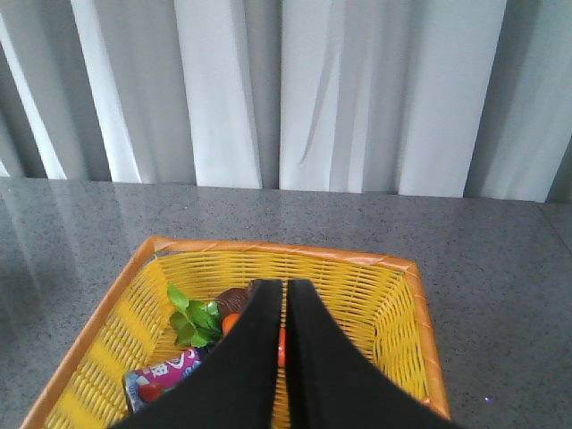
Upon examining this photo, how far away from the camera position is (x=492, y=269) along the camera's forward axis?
0.542 meters

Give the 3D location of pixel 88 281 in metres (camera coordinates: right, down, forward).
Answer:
(-0.231, 0.091, 0.526)

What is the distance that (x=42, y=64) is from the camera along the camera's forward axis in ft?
2.013

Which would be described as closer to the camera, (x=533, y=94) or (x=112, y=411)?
(x=112, y=411)

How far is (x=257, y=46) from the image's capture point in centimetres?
57.7

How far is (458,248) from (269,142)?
0.999 ft

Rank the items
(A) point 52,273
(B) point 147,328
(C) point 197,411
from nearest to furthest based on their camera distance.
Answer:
(C) point 197,411
(B) point 147,328
(A) point 52,273

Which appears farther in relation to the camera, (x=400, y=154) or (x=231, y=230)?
(x=400, y=154)

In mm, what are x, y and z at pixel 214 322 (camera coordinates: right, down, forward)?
(-62, 107, 401)

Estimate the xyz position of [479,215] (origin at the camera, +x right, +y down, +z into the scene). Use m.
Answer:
(0.280, 0.017, 0.633)

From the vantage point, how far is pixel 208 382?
0.069 meters

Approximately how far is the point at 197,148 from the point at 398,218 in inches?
12.27

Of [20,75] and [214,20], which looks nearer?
[214,20]

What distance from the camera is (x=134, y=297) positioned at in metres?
0.420

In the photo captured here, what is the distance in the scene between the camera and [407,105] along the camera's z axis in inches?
24.15

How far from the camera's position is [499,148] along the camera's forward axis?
632mm

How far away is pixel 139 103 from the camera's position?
2.076ft

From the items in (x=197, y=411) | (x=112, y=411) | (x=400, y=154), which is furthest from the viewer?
(x=400, y=154)

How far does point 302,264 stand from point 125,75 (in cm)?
36.0

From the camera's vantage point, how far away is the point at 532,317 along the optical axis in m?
0.480

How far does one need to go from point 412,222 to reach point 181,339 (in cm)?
35.7

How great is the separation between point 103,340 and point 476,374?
344 mm

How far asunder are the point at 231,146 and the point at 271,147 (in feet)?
0.203
